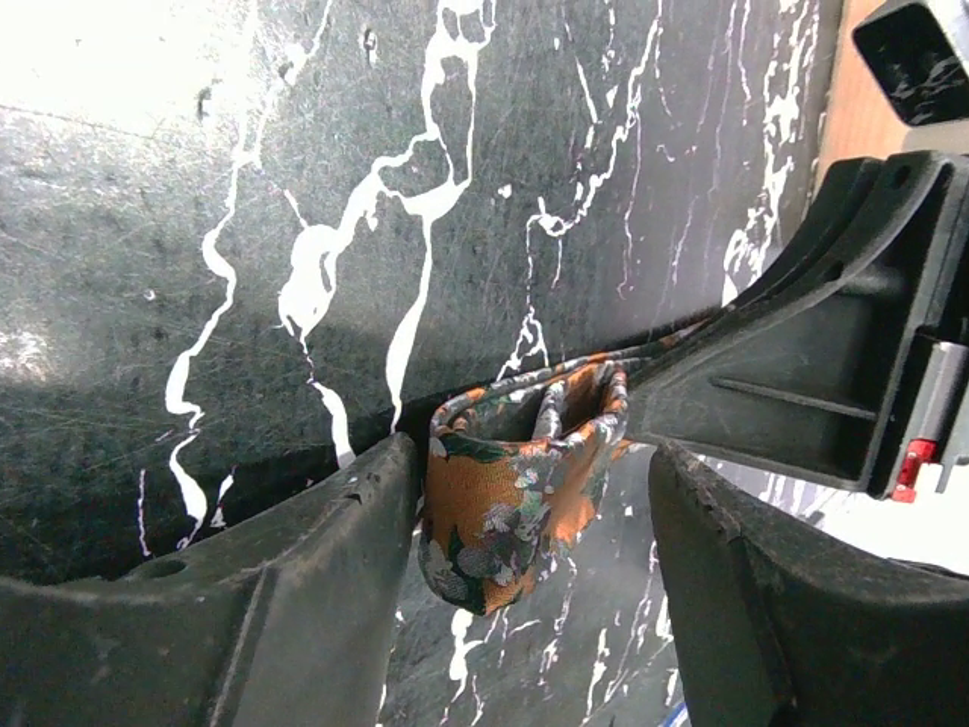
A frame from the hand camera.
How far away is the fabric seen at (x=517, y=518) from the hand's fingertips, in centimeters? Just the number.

2.5

